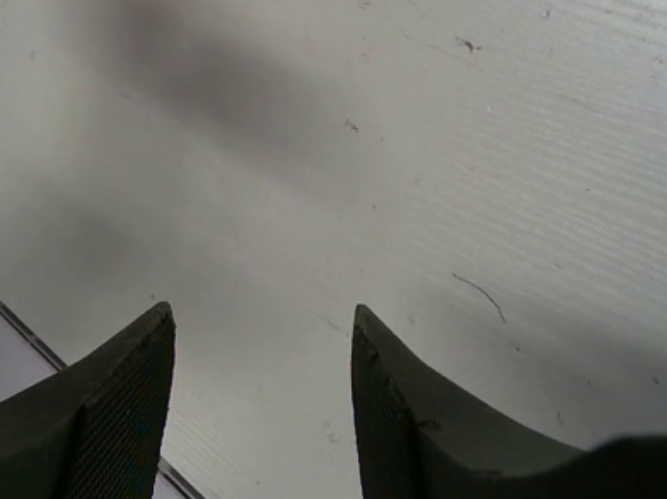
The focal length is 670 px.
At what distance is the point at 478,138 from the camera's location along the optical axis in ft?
0.86

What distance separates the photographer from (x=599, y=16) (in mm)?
230

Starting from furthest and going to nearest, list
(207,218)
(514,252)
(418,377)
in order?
1. (207,218)
2. (514,252)
3. (418,377)

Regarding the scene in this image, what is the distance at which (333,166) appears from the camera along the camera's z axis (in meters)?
0.31

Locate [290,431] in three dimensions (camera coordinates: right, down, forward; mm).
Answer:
(-23, 96, 350)

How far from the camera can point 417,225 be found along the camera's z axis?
285 mm

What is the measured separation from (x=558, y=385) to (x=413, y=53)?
143 millimetres

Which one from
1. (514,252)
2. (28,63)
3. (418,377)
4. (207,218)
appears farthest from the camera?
(28,63)

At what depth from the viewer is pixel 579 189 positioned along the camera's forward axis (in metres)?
0.24

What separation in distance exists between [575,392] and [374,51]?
158 millimetres

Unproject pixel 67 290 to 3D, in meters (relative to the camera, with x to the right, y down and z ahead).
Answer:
(-0.187, 0.029, 0.458)

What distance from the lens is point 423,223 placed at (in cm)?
28.3

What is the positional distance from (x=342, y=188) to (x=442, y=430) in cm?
22.8

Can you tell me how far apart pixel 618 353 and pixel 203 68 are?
0.773 feet

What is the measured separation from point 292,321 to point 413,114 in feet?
0.40

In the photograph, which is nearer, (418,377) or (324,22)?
(418,377)

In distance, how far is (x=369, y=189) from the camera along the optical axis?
297 millimetres

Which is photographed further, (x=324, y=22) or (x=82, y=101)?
(x=82, y=101)

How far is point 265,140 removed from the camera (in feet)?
1.07

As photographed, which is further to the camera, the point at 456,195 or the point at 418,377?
the point at 456,195

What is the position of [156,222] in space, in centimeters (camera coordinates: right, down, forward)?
(-10.5, -1.6, 38.8)

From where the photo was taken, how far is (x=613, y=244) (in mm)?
240
